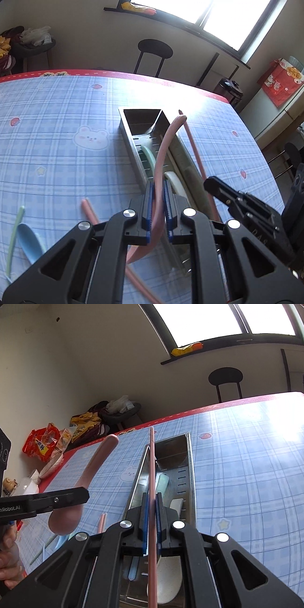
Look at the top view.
- camera-nearest of the spot at (262, 133) and the spot at (48, 117): The spot at (48, 117)
- line length the spot at (262, 133) to the spot at (48, 117): 188.5 cm
- the spot at (221, 71) to the spot at (221, 138) depth separation: 82.7 cm
- the spot at (264, 212) camera distance: 13.4 cm
- 3D distance between the spot at (221, 138) and the spot at (170, 206): 35.2 cm
- the spot at (200, 130) depth value: 36.0 cm
